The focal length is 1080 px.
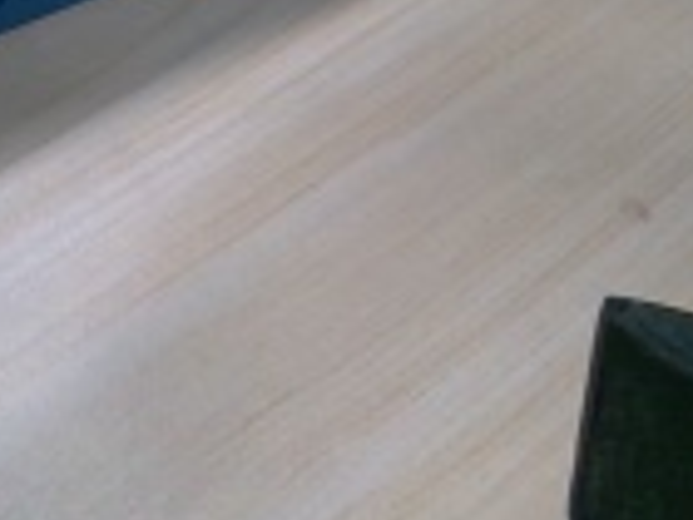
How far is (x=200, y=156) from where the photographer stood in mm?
187

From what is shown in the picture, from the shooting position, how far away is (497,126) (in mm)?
224

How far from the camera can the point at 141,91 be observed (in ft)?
0.62

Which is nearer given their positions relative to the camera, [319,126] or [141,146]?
[141,146]

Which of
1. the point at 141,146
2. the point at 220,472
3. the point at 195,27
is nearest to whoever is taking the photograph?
the point at 220,472

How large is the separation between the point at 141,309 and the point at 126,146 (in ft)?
0.10

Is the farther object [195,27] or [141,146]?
[195,27]

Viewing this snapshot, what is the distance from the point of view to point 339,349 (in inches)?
7.00

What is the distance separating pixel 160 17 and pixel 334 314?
66 millimetres

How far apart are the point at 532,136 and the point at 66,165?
0.317 ft

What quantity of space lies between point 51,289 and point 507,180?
0.310 feet

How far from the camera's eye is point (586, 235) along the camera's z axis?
0.22 metres

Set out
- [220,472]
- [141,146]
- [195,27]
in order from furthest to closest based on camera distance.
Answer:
[195,27], [141,146], [220,472]

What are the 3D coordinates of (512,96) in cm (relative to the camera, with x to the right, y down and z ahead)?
(3.1, -3.3, 23.1)

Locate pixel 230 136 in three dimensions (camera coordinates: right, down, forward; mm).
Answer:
(-21, -22, 192)

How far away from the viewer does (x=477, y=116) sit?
0.22 m

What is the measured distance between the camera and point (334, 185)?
0.644 feet

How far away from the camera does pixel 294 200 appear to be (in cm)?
19.1

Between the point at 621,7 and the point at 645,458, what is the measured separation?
0.607ft

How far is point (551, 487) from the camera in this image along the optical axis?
18.2 centimetres

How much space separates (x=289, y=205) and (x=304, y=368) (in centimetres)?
3.2

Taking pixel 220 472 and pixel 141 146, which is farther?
pixel 141 146

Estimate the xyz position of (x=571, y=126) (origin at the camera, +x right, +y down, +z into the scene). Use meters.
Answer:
(0.043, -0.027, 0.233)
